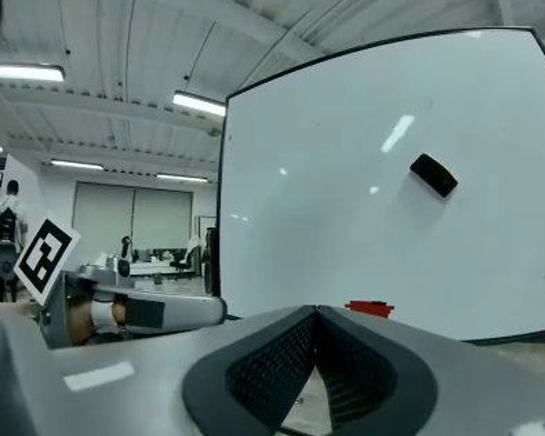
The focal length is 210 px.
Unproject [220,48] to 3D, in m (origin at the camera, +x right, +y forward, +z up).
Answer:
(-0.583, 1.711, 1.606)

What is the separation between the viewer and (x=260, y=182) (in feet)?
2.15

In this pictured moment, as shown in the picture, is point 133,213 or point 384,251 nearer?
point 384,251

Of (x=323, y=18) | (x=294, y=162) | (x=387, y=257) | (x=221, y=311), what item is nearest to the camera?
(x=221, y=311)

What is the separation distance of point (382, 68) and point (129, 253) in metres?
4.66

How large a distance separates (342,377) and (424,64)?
0.67m

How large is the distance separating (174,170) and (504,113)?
15.728 ft

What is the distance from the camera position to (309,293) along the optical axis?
0.54 metres

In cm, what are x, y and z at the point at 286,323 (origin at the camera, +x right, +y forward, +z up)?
(0.5, 9.6, -5.2)

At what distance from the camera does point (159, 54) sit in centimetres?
175.2

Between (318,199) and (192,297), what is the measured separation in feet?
1.43

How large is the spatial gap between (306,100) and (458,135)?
0.43 metres

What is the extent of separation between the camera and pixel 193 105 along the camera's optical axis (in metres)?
2.10

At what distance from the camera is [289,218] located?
58.8cm

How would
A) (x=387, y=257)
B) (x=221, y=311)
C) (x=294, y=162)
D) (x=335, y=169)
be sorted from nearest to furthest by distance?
(x=221, y=311) < (x=387, y=257) < (x=335, y=169) < (x=294, y=162)

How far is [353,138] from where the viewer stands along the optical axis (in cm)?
48.7

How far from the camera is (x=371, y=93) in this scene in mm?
459

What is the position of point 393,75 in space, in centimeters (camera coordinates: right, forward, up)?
(30.4, 42.2, 38.7)

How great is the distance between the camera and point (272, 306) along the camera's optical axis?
0.61 m

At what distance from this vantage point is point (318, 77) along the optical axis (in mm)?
555

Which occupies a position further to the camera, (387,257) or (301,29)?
(301,29)

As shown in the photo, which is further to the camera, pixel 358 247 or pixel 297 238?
pixel 297 238

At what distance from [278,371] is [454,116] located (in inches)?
22.75
